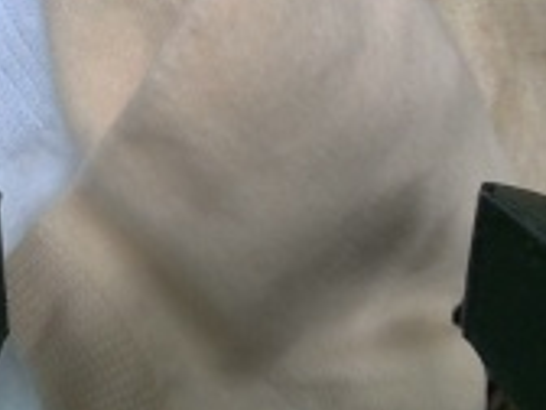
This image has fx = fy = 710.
measured distance pixel <326, 161> to the beige sock at <261, 200> - 0.011 m
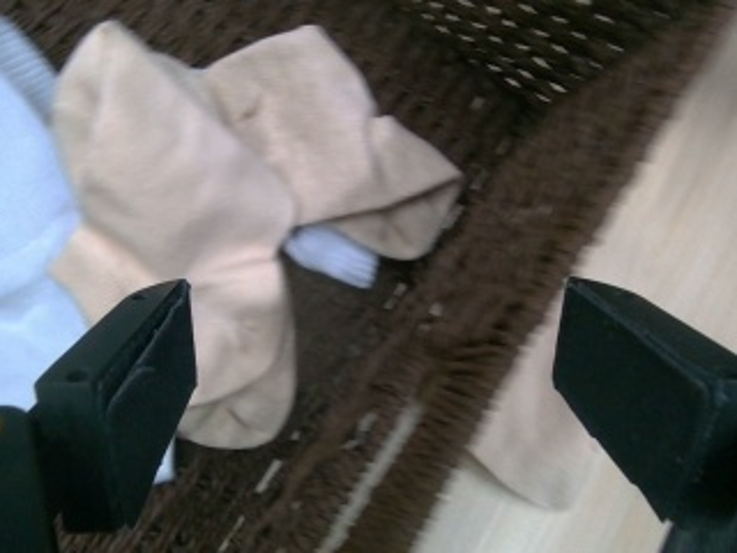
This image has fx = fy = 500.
measured distance pixel <120, 222> to the crumpled beige cotton sock at <219, 194> - 0.036 m
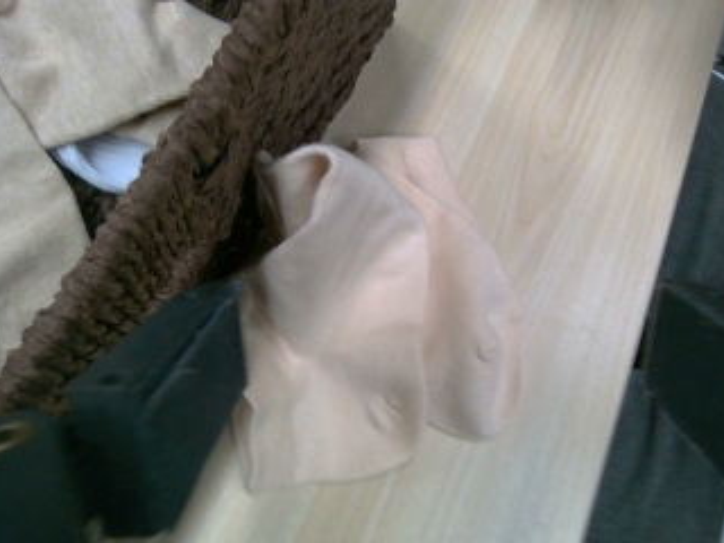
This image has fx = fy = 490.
measured distance the sock at <369, 329> to pixel <707, 489> - 0.232 m
